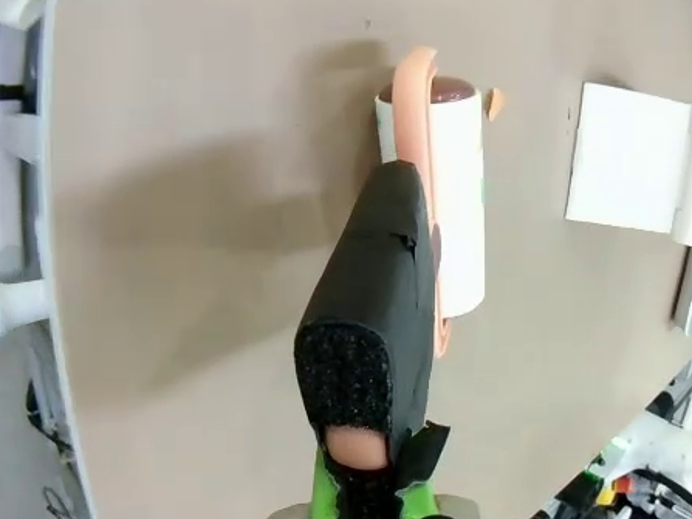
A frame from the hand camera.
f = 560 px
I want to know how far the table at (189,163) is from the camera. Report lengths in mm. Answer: About 192 mm.
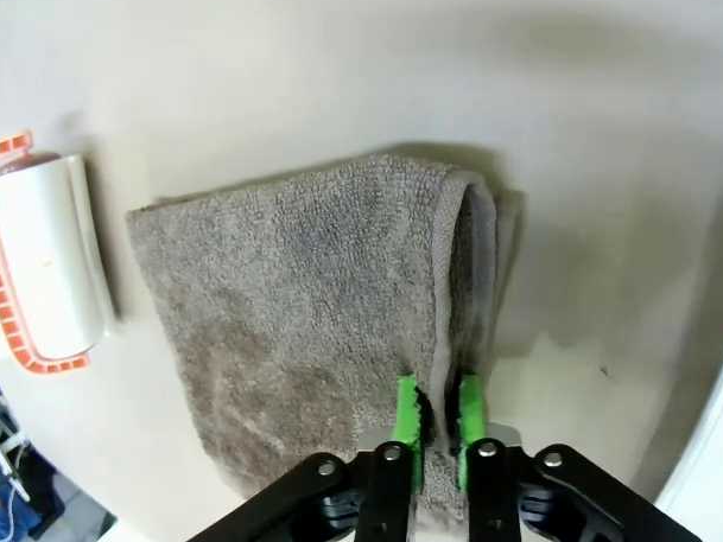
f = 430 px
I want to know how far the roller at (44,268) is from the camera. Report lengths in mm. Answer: About 177 mm.
